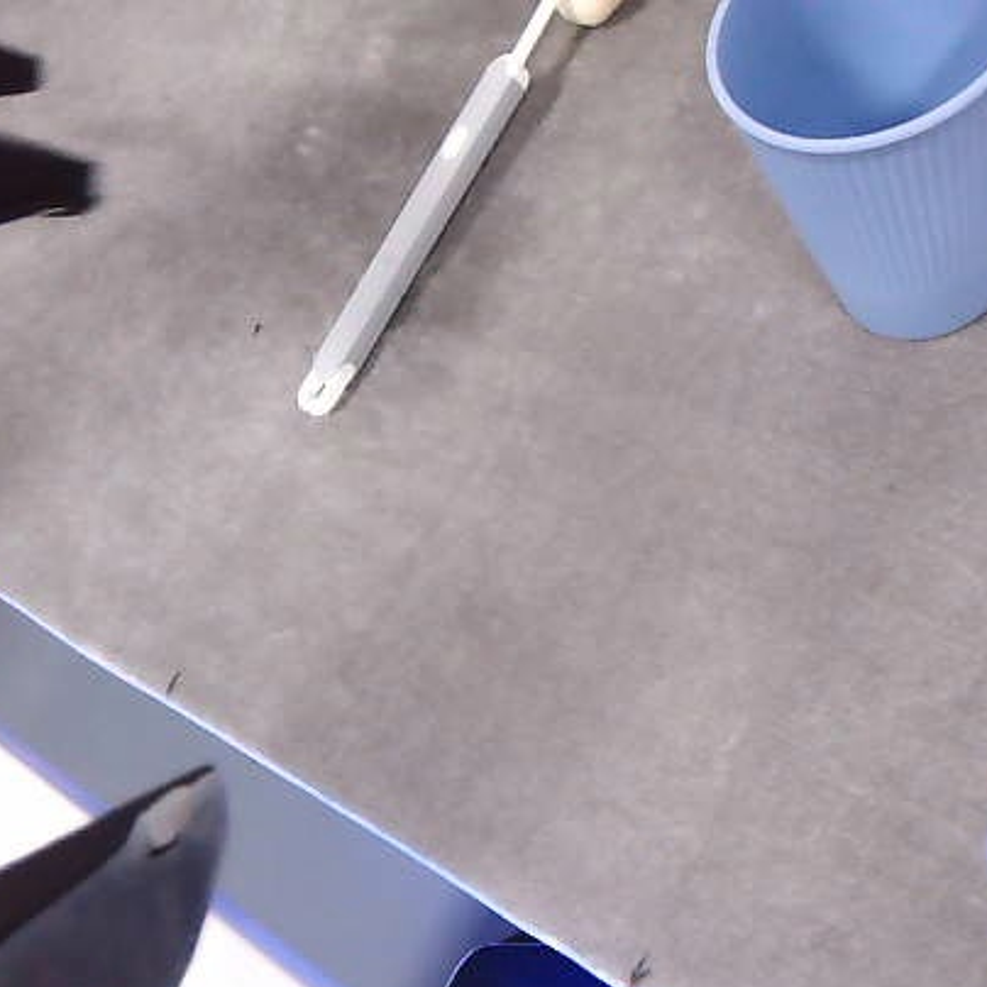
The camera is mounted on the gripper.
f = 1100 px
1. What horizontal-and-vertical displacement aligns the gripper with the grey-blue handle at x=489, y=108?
Left: 5.1 cm and up: 9.0 cm
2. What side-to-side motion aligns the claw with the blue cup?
Right: 7.2 cm
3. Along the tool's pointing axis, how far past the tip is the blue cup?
Around 18.2 cm
